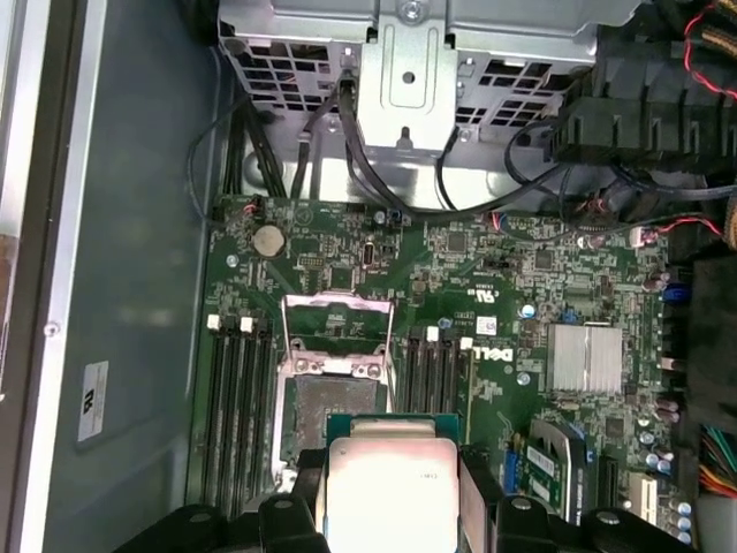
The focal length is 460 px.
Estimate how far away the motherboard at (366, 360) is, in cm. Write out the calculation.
True size ≈ 30.0 cm
Opposite edges: (197, 354), (659, 372)
Size in the image = √((659 - 197)² + (372 - 354)²) = 462 px
Depth = focal length · true size / size in the image = 460 · 30.0 / 462 = 29.9 cm
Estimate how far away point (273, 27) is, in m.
0.23
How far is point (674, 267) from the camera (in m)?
0.29
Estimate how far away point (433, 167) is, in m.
0.32
